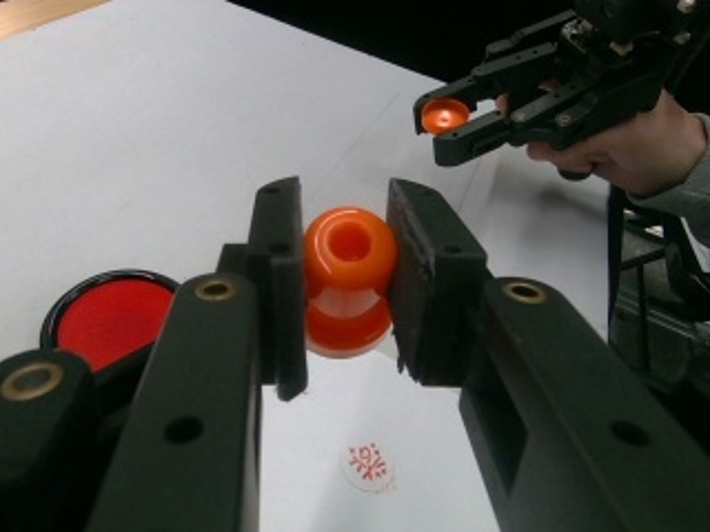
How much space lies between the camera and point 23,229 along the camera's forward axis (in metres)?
0.242

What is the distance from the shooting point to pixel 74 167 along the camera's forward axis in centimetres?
28.4

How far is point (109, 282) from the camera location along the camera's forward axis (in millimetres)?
219

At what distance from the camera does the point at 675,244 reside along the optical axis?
0.899 meters

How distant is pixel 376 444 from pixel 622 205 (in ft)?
1.020

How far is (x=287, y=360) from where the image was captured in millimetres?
81

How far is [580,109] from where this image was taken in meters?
0.265

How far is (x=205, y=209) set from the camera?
28.7 cm

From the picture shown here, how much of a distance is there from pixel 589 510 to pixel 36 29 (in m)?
0.496

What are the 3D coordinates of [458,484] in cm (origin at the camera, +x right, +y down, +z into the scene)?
(4.4, 9.4, 21.1)

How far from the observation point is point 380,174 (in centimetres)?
35.7

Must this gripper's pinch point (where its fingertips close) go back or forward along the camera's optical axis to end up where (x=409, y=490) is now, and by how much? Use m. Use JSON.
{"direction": "forward", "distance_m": 0.095}

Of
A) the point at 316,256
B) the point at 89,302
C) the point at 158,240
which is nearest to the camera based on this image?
the point at 316,256

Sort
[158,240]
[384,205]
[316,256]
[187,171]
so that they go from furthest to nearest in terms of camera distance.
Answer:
[384,205] → [187,171] → [158,240] → [316,256]

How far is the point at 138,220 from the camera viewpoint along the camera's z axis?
0.267 meters

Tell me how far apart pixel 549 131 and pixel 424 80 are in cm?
24.5

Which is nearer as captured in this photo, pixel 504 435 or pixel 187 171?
pixel 504 435

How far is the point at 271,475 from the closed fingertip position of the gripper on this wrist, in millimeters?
126

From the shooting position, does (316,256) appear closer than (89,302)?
Yes

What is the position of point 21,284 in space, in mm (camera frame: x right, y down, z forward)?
(-162, 9, 219)

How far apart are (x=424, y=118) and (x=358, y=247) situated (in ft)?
0.680

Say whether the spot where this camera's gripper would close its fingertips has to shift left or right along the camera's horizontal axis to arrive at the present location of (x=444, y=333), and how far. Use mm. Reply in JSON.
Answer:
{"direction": "right", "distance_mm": 21}

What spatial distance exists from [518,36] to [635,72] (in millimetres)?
69

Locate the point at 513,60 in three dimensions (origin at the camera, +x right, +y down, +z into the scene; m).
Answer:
(0.094, -0.123, 0.297)

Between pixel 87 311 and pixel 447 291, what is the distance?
0.185m

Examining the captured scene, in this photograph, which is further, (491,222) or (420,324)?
(491,222)

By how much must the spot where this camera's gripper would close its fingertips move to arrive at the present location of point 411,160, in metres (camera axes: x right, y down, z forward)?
(0.048, -0.077, 0.272)
